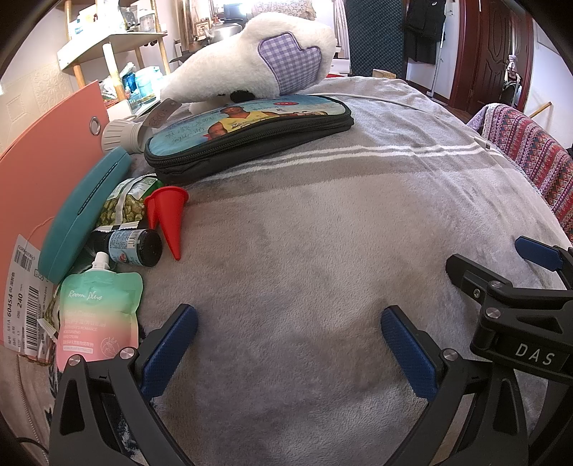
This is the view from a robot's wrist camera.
range delta the point at [239, 289] minus the point at [357, 386] (centimetres)	5
range delta the point at [329, 128] minus the point at [320, 257] (centimetres)	11
range delta the point at [192, 137] minus the point at [357, 389] (centimetres)	12
est. distance the point at [357, 386] to the point at [168, 156] (centimetres)	26
range the point at [357, 389] to the point at [192, 137] (centimetres)	29
Euclidean distance the point at [329, 128] to the point at [320, 257] (centimetres)	20
